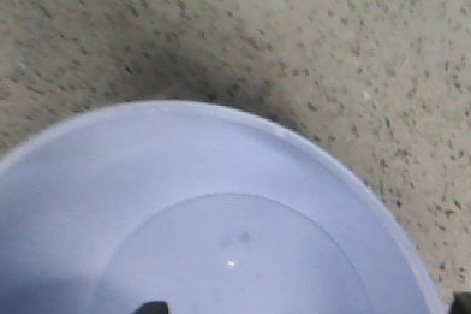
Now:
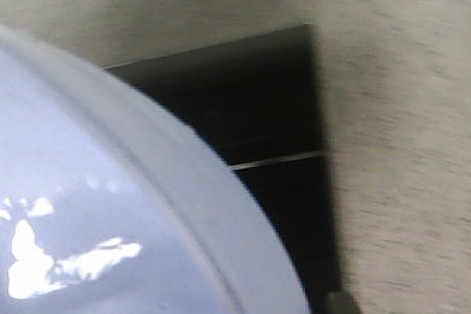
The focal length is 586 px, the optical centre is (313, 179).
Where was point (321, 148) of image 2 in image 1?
out of view
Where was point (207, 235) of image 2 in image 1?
moved
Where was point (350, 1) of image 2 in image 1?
out of view
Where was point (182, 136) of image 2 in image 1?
moved
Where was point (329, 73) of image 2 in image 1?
out of view
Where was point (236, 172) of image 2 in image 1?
out of view
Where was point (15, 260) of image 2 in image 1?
out of view
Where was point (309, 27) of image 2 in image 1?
out of view
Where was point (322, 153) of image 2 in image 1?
out of view
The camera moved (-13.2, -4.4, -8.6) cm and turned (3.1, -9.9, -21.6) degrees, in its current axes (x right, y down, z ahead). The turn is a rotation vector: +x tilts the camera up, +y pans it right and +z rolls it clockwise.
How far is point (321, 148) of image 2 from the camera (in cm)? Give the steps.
In image 1: out of view, so can't triangulate
Estimated depth ≈ 37.0 cm
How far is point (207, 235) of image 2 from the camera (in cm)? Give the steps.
In image 1: it moved, so can't triangulate
Estimated depth ≈ 8.0 cm
